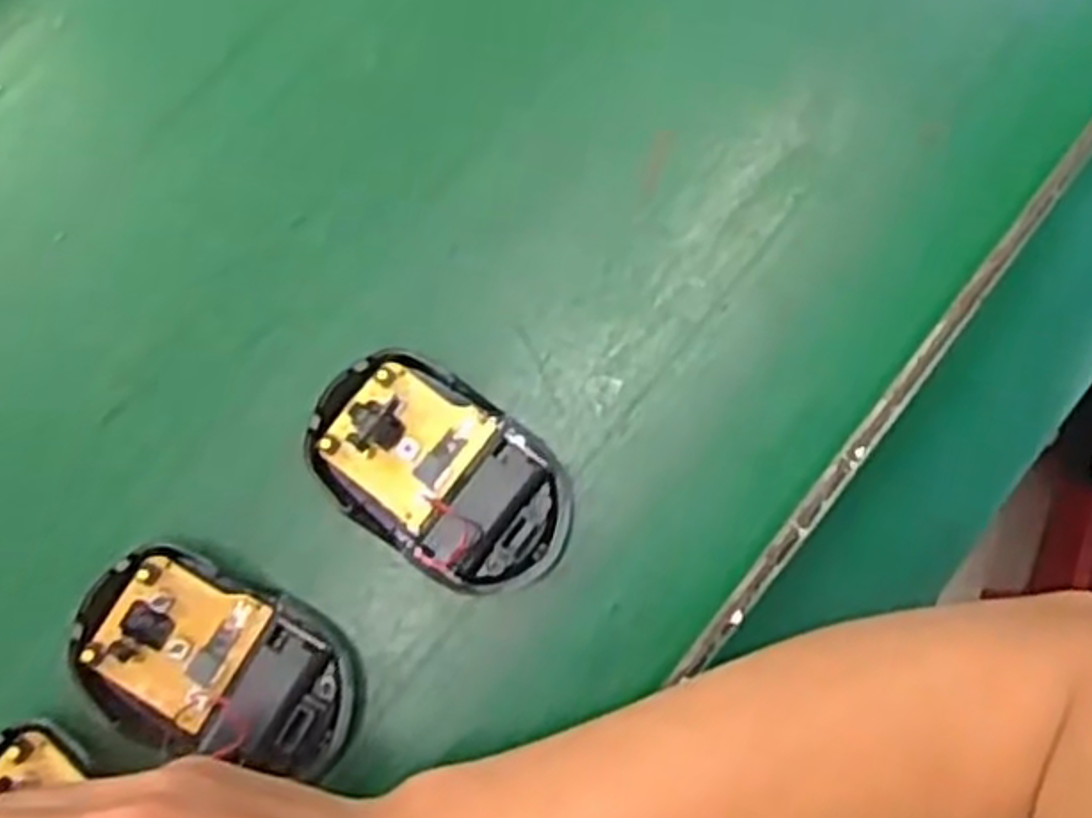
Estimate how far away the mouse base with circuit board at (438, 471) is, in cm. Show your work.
Edges: (323, 389), (558, 564)
Real size ≈ 10.3 cm
Size in pixels = sqrt((558 - 323)^2 + (564 - 389)^2) = 293 px
Focal length ≈ 1110 px
Depth = focal length * real size / size in pixels = 1110 * 10.3 / 293 = 39.0 cm
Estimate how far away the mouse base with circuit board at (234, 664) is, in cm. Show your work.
Edges: (80, 606), (352, 735)
Real size ≈ 10.2 cm
Size in pixels = sqrt((352 - 80)^2 + (735 - 606)^2) = 301 px
Depth = focal length * real size / size in pixels = 1110 * 10.2 / 301 = 37.6 cm
